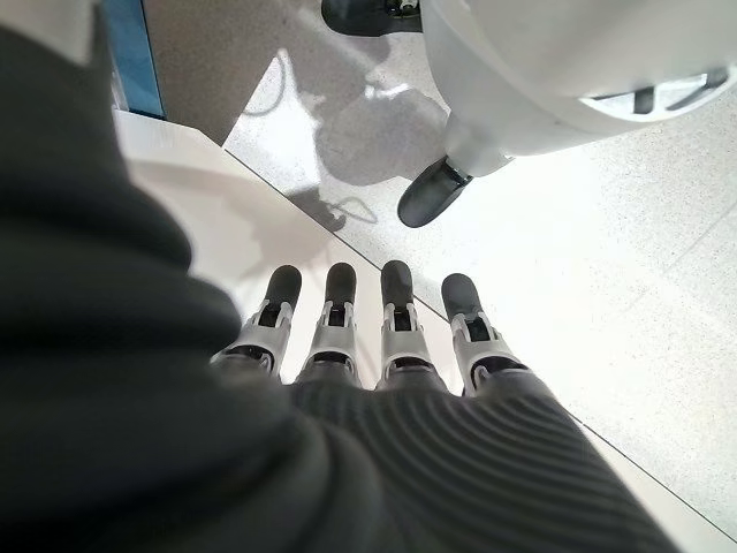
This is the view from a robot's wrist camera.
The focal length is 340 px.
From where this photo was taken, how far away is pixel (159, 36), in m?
0.58 metres

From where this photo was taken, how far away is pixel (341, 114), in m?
0.55 metres

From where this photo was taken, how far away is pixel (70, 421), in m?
0.04 metres

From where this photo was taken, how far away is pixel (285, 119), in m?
0.57 metres

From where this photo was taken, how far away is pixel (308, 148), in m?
0.57 metres

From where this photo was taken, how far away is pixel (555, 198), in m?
0.52 metres

